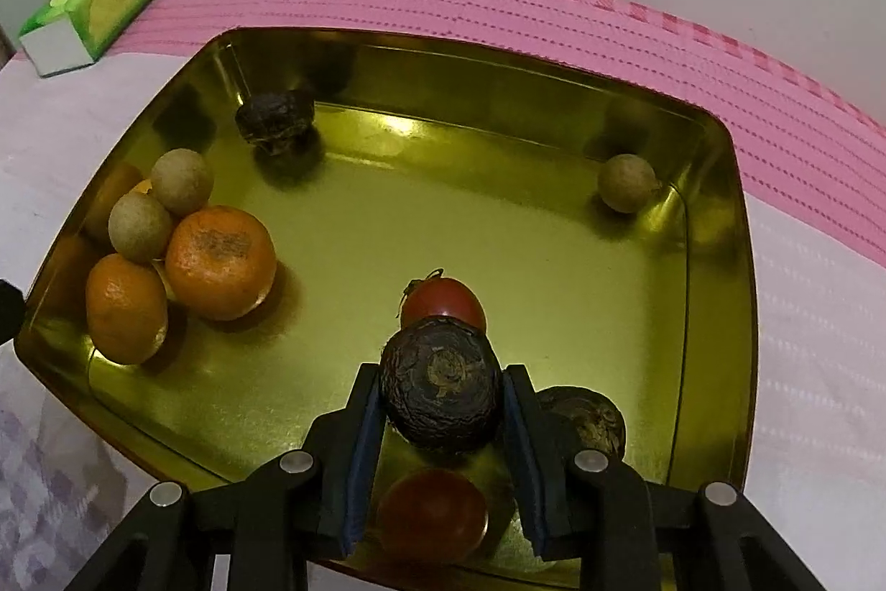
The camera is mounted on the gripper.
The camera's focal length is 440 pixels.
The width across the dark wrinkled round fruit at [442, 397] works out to 3.1 centimeters.
